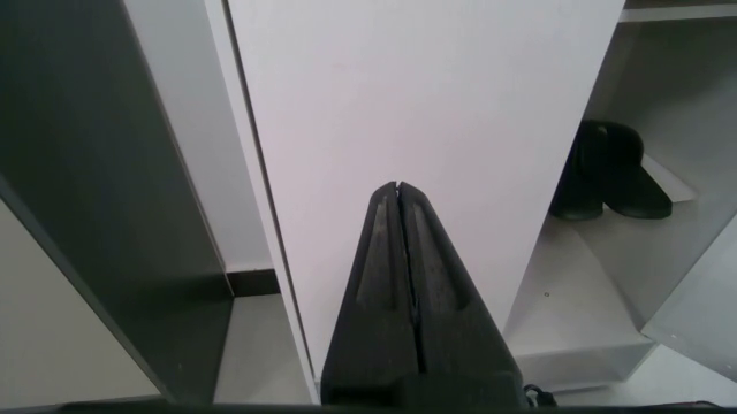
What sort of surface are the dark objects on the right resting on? They are resting on a white shelf inside an open cabinet.
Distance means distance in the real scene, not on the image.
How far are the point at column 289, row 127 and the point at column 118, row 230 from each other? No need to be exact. 25 centimetres
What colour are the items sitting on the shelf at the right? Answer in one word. Black
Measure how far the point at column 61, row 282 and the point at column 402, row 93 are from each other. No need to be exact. About 33 centimetres, straight-line.
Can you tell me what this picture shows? A black gripper points toward a large white panel, with an open white cabinet holding dark, shoe-like items to the right and a dark grey panel to the left.
